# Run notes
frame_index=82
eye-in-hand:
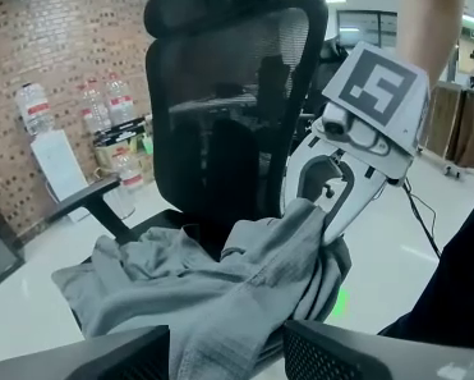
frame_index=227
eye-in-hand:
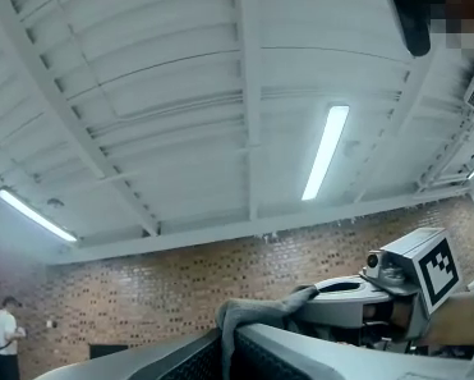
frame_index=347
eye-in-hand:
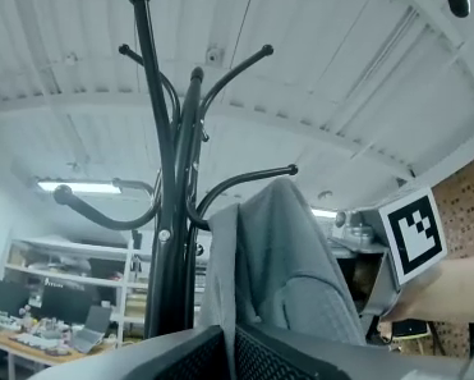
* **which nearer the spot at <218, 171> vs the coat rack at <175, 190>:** The coat rack at <175, 190>.
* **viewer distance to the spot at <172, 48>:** 1.275 meters.
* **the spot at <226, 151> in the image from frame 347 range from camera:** 2.241 meters.
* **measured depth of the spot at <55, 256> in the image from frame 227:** 2.406 meters.
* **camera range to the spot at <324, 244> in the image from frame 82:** 0.184 meters.
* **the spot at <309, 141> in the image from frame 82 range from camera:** 0.214 meters.
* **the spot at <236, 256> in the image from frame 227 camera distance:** 2.407 meters.
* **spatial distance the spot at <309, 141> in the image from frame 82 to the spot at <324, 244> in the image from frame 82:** 0.114 meters.
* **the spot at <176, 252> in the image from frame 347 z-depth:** 0.174 meters.
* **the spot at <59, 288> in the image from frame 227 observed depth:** 2.078 meters.
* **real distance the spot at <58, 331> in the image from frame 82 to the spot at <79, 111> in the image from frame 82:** 1.960 meters.
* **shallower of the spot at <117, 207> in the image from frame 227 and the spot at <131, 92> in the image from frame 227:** The spot at <131, 92> in the image from frame 227.
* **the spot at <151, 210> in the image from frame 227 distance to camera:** 2.464 meters.
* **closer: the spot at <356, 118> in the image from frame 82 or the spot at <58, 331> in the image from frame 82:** The spot at <356, 118> in the image from frame 82.
